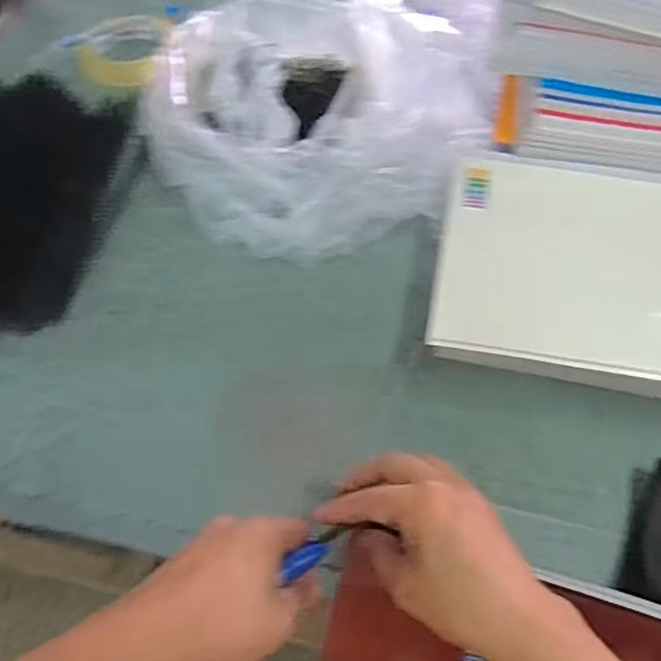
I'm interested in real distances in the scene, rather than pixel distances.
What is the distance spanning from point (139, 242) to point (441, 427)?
0.30 meters

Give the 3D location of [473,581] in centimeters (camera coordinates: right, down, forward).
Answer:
(6.5, 11.3, 27.2)

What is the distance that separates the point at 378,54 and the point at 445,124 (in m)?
0.09

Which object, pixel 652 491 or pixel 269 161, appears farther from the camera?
pixel 269 161

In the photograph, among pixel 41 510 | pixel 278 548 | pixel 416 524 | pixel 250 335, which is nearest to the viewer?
pixel 416 524

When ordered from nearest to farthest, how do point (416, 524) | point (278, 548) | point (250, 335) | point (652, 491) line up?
point (416, 524)
point (278, 548)
point (652, 491)
point (250, 335)

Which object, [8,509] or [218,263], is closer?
[8,509]

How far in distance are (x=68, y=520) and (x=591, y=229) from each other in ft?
1.44

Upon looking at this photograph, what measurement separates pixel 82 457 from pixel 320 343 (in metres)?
0.18

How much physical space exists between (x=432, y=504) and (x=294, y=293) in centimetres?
26.5

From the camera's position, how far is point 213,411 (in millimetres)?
462

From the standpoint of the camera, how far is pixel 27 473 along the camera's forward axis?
444mm

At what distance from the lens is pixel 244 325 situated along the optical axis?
0.50 meters

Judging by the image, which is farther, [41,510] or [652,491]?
[41,510]

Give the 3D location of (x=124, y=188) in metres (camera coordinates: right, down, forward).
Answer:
(-0.184, -0.129, 0.580)

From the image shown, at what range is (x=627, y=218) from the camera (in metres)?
0.48

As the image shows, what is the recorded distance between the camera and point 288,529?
330mm

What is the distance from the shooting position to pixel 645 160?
0.49 m

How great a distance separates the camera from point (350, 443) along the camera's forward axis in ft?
1.42

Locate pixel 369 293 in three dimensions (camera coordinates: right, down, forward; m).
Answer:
(0.034, -0.031, 0.511)

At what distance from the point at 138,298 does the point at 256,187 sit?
133mm

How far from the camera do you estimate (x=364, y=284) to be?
0.52 meters

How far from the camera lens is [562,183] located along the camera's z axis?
0.50 meters
